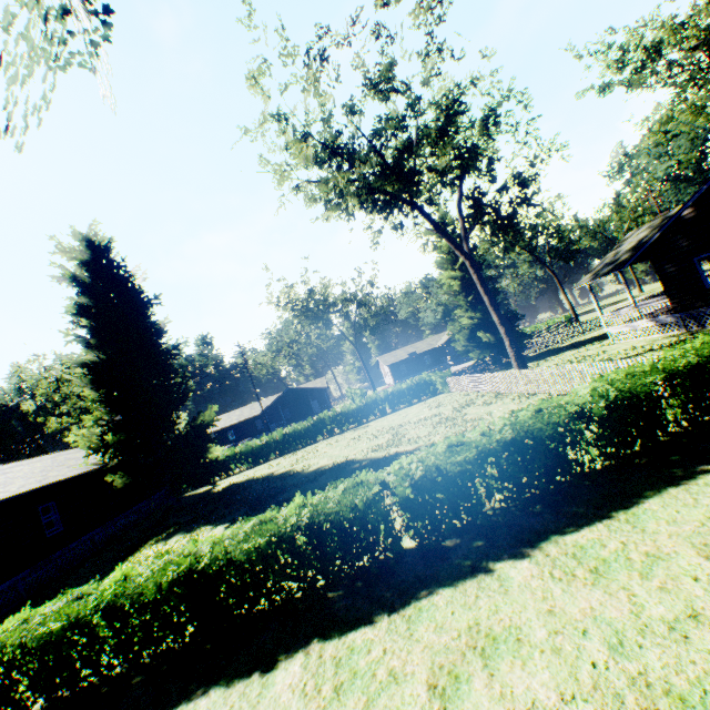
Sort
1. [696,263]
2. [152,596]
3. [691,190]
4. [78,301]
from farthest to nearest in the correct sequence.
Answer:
[691,190] → [78,301] → [696,263] → [152,596]

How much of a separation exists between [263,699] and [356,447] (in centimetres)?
1667

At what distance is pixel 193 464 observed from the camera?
25.8 meters

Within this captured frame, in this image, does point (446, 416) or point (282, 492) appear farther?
point (446, 416)

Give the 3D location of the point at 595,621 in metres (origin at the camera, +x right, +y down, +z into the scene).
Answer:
(2.98, 3.31, 4.40)

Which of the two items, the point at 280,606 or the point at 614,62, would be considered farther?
the point at 614,62

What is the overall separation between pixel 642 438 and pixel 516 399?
35.5 feet

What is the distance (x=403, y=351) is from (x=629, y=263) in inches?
1994

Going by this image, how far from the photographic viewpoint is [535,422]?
7.51 meters

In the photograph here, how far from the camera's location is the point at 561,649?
13.8 ft

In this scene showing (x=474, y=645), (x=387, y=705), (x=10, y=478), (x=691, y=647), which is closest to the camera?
(x=691, y=647)

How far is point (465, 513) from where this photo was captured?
7.12m

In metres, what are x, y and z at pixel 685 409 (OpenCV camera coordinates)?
(7.23, 1.20, 7.78)

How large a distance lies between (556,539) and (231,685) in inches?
232

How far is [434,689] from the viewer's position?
4316 mm

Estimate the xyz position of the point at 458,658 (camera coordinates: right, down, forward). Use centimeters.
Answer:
(135, 394, 461)

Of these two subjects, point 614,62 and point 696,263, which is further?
point 614,62

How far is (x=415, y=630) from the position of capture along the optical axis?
17.6 feet

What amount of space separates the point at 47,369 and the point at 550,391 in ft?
179

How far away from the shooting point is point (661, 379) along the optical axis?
303 inches

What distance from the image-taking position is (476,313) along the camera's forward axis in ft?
108

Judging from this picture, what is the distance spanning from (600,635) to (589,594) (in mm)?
693

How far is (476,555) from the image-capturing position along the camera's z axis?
21.7ft
